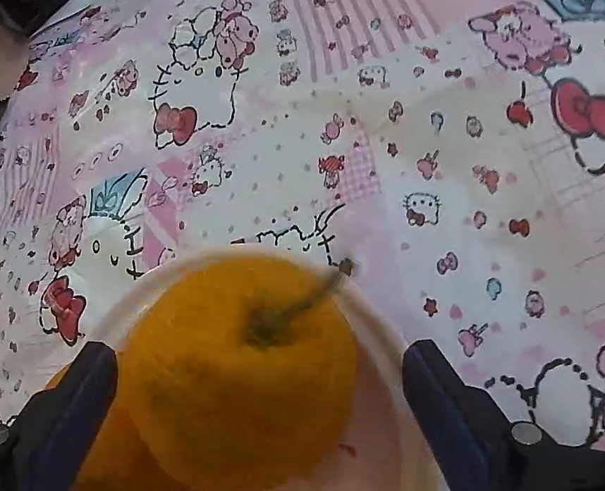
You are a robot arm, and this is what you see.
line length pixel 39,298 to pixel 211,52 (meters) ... 0.226
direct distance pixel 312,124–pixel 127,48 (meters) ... 0.245
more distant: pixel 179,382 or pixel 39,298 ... pixel 39,298
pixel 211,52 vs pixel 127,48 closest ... pixel 211,52
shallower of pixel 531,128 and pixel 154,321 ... pixel 154,321
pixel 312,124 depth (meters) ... 0.236
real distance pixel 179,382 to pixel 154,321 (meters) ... 0.026
